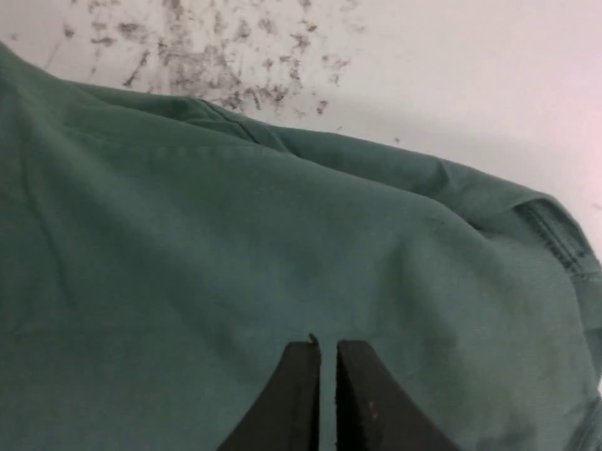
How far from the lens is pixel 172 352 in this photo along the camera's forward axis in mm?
260

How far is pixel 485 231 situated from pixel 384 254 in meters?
0.046

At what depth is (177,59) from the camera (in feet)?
0.869

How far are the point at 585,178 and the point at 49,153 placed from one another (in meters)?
0.240

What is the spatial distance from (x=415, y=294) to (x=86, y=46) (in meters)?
0.193

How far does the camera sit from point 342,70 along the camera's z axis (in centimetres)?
25.5

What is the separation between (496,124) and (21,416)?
254 mm

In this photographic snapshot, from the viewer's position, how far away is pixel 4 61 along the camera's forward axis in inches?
10.48

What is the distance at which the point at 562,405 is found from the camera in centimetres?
25.6

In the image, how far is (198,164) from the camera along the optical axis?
26.8 cm

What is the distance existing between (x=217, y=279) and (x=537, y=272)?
14.4 cm

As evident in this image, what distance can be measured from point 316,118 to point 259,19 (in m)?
0.052

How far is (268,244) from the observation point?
26.9cm

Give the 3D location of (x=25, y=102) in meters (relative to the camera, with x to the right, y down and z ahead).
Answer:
(-0.127, -0.057, 0.262)

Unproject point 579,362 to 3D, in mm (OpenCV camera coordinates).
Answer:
(125, 61, 256)

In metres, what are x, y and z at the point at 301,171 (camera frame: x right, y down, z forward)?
(0.000, -0.025, 0.265)

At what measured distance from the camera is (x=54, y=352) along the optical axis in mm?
261

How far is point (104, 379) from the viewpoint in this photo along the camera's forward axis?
10.26 inches
